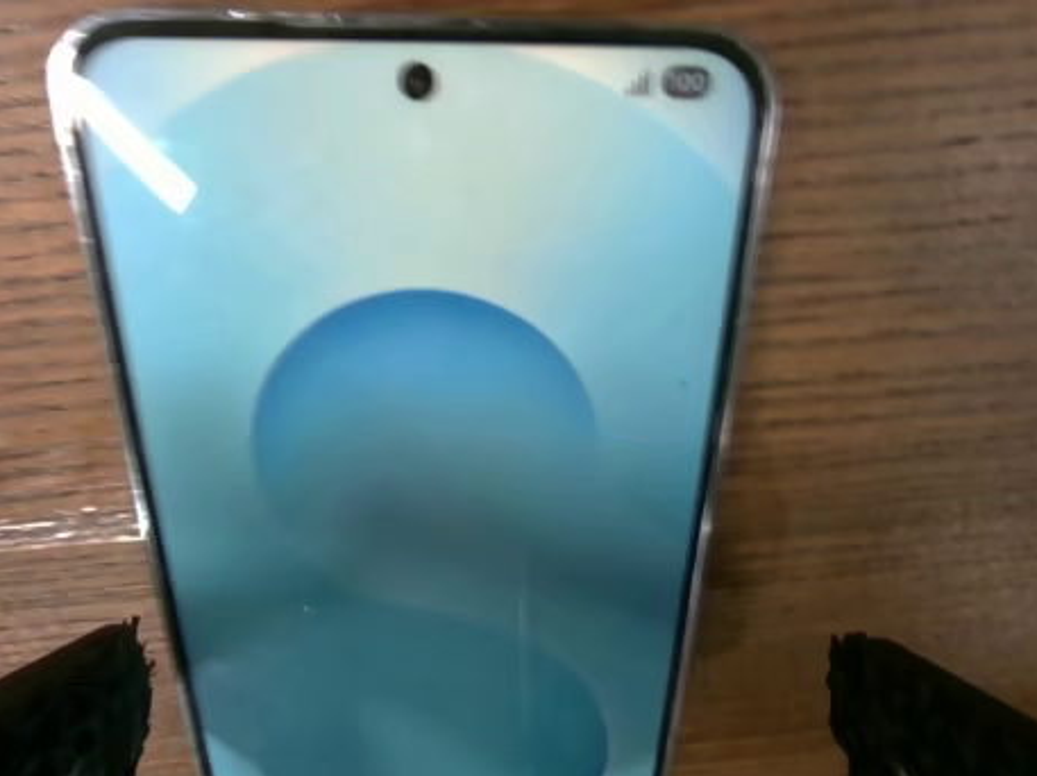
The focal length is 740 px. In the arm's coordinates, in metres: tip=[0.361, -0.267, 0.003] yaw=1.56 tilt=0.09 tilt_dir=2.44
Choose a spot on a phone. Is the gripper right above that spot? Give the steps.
Phone: pixel (420, 212)
Going straight down, the gripper lands at: (496, 647)
Error right in the image ≈ -0.009 m
Error up in the image ≈ 0.057 m
Image right, in the arm's axes = (cos(yaw), sin(yaw)) = (cos(1.56), sin(1.56)) = (0.011, 1.000)
Image up, in the arm's axes = (-sin(yaw), cos(yaw)) = (-1.000, 0.011)
Move = error right × image right + error up × image up = -0.009 × (0.011, 1.000) + 0.057 × (-1.000, 0.011) = (-0.057, -0.008) m
Target = tip + move = (0.361, -0.267) + (-0.057, -0.008) = (0.304, -0.275) m
Distance to move = √((-0.057)² + (-0.008)²) = 0.058 m
Lined up (within 0.02 m)? 0.058 ≥ 0.02, so no
